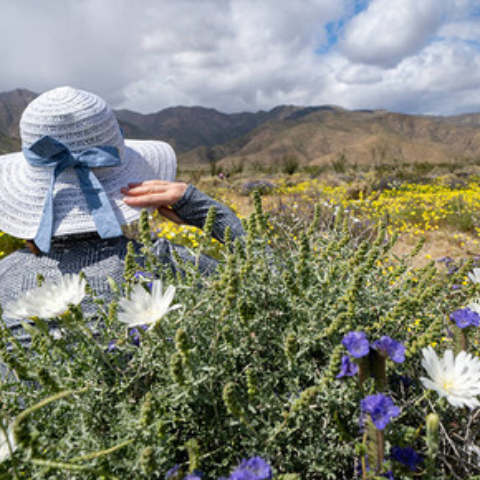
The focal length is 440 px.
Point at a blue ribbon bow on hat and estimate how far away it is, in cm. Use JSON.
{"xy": [86, 184], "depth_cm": 87.9}
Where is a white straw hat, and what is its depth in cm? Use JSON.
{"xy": [78, 134], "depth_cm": 88.4}
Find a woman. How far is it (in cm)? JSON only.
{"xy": [81, 199], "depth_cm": 89.0}
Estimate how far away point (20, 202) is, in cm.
91.0
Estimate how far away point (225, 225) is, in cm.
97.9
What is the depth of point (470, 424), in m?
0.571
